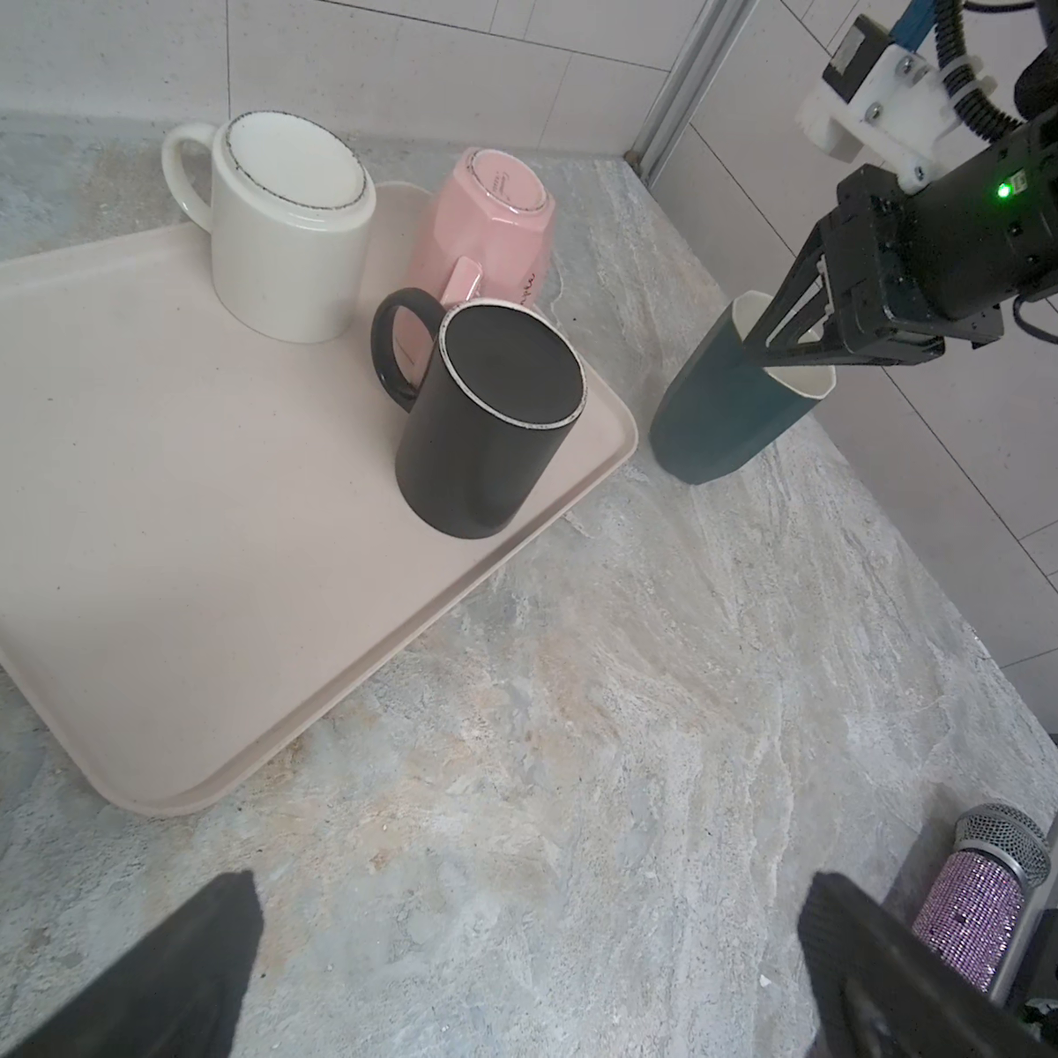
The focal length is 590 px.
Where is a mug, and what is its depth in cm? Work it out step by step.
Position in the image: (286, 218)
Edges: (211, 252), (370, 179)
Span in pixels = √((370 − 211)² + (252 − 179)²) = 175 px
Physical span ≈ 9.5 cm
Distance from the camera = focal length × physical span / span in pixels = 590 × 9.5 / 175 = 32.0 cm
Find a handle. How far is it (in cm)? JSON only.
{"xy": [414, 299], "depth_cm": 30.9}
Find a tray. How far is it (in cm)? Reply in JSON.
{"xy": [127, 468], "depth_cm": 28.7}
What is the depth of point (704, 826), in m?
0.335
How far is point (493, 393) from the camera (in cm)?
27.6
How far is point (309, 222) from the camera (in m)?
0.301
